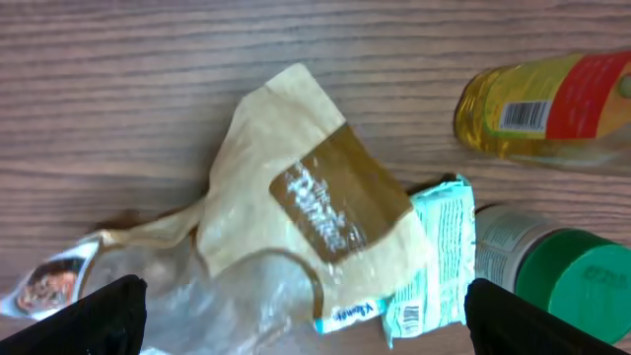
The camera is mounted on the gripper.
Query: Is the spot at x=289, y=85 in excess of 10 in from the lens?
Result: No.
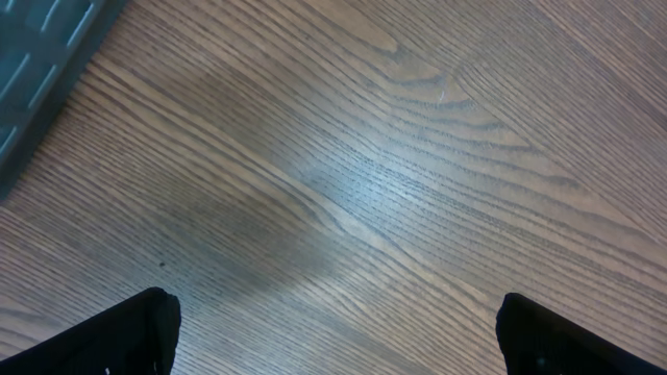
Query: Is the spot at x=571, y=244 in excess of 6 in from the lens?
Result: Yes.
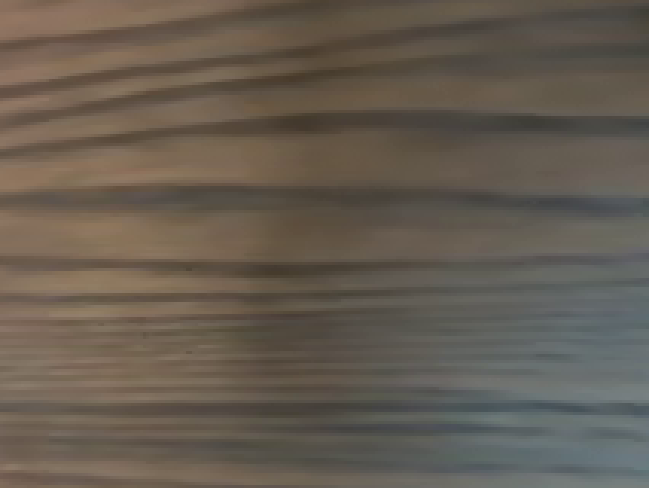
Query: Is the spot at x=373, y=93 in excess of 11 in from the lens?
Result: No.
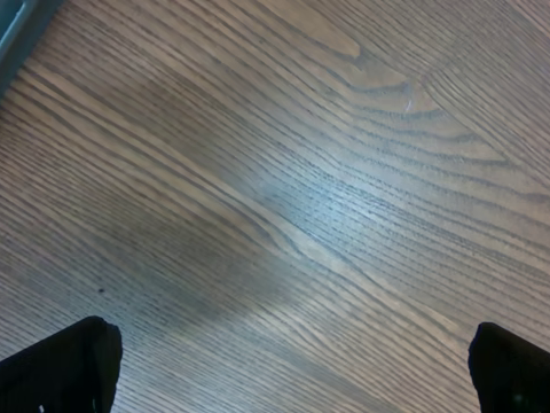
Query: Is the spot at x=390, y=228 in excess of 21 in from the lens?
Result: No.
